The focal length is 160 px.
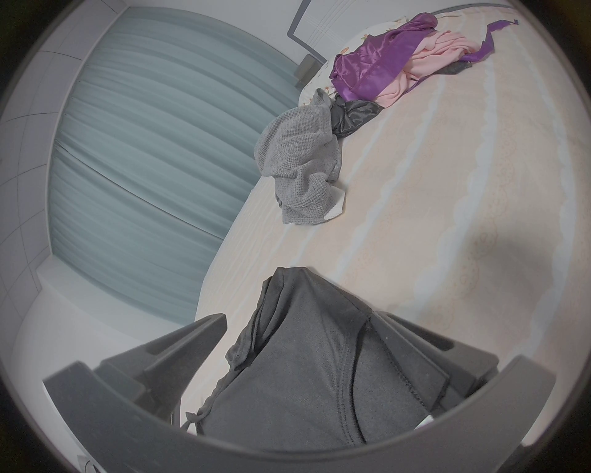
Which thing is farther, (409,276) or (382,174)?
(382,174)

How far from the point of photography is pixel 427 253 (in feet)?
0.305

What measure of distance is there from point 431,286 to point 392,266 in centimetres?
3.4

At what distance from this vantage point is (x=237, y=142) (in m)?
1.140

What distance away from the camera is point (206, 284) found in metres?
0.945

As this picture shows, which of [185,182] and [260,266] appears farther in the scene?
[185,182]

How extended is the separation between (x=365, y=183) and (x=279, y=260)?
174 mm

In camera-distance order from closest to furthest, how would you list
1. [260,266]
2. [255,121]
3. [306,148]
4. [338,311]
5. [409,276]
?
[409,276] < [338,311] < [306,148] < [260,266] < [255,121]

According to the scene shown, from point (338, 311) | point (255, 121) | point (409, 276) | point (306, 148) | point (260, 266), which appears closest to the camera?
point (409, 276)

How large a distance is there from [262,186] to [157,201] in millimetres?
1096

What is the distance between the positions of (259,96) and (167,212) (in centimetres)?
126.5

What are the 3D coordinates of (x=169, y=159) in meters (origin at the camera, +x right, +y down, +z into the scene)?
(-1.029, -0.629, 1.006)

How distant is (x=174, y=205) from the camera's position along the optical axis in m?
1.163

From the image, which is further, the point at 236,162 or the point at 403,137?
the point at 236,162

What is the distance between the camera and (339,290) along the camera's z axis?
134mm

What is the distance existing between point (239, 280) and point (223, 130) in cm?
125.2

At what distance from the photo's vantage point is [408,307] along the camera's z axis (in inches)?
3.51

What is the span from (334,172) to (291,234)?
0.400 feet

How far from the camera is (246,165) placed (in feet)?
4.069

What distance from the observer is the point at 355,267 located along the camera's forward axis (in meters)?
0.140

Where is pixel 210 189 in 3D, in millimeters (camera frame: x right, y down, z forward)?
(-715, -400, 1219)

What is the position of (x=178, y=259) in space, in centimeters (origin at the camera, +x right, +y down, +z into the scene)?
(-118.6, 22.6, 138.0)

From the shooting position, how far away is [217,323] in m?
0.082
